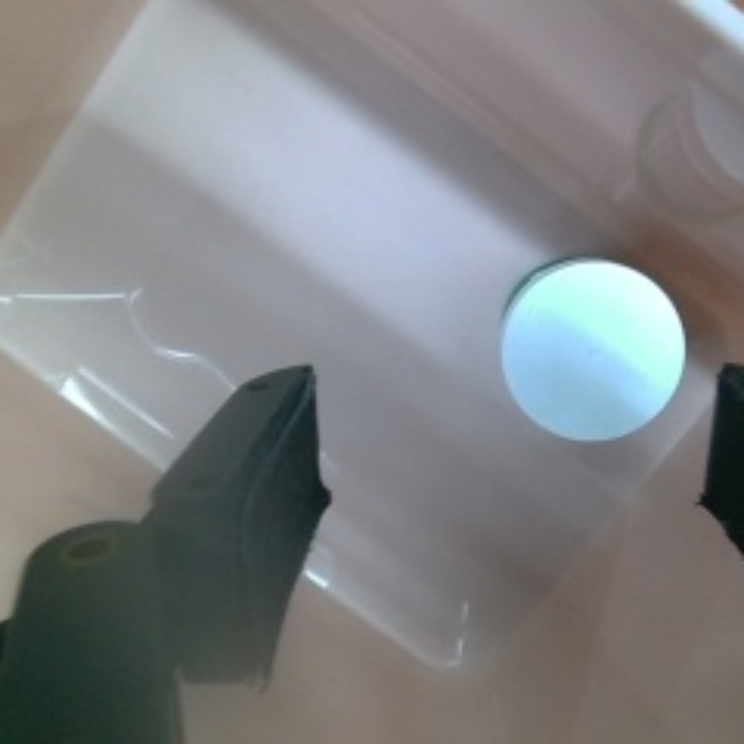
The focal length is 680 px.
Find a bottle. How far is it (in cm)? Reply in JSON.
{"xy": [593, 345], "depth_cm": 15.1}
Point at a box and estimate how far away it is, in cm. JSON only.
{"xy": [265, 199], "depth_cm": 20.3}
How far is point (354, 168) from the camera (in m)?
0.200
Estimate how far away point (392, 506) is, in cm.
21.4
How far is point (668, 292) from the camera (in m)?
0.200
